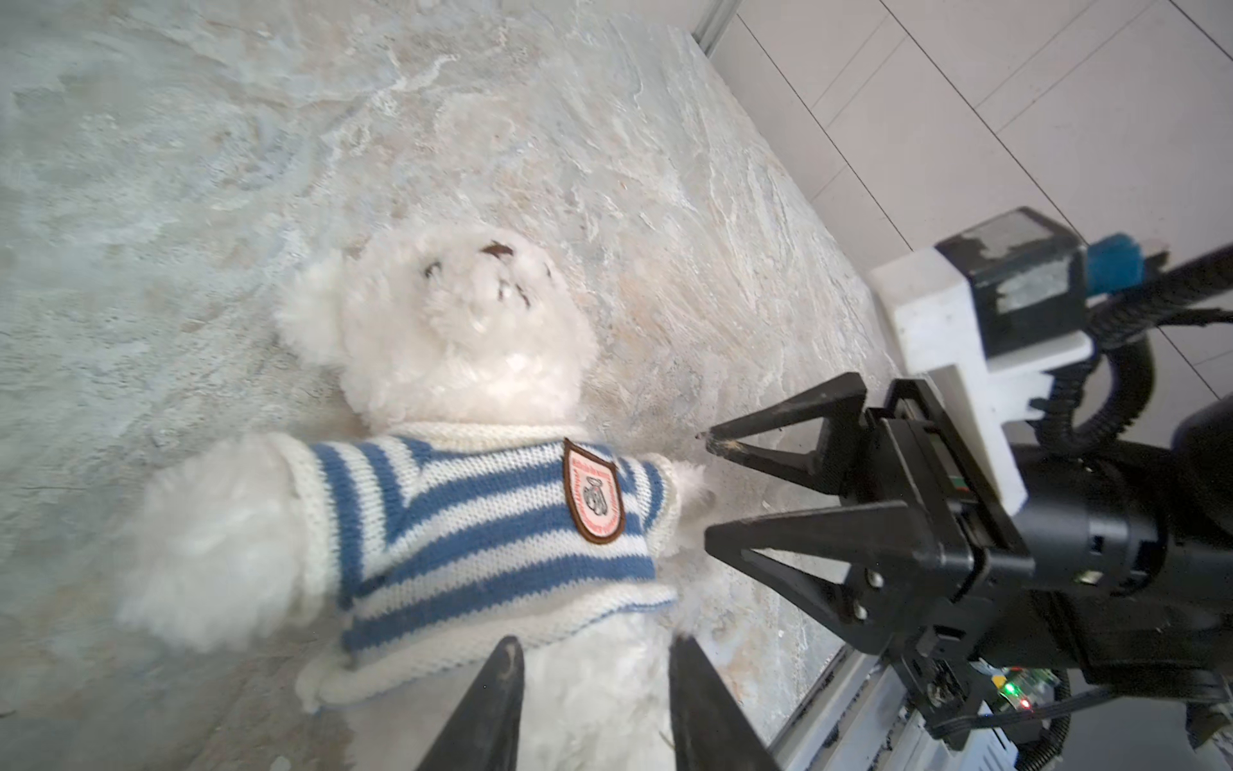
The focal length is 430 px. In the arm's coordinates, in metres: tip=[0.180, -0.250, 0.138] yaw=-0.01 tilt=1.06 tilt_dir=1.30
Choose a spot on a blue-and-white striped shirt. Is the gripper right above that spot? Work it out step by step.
Blue-and-white striped shirt: at (466, 527)
Going straight down, the gripper lands at: (465, 676)
Error right in the image ≈ -0.023 m
Error up in the image ≈ 0.038 m
Image right, in the arm's axes = (cos(yaw), sin(yaw)) = (cos(-0.01), sin(-0.01)) = (1.000, -0.010)
Image up, in the arm's axes = (-sin(yaw), cos(yaw)) = (0.010, 1.000)
Move = error right * image right + error up * image up = -0.023 * (1.000, -0.010) + 0.038 * (0.010, 1.000) = (-0.023, 0.038) m
New position = tip + move = (0.180, -0.250) + (-0.023, 0.038) = (0.157, -0.212) m
Length of the move = sqrt((-0.023)^2 + 0.038^2) = 0.044 m
Lined up (within 0.02 m)? 0.044 >= 0.02, so no
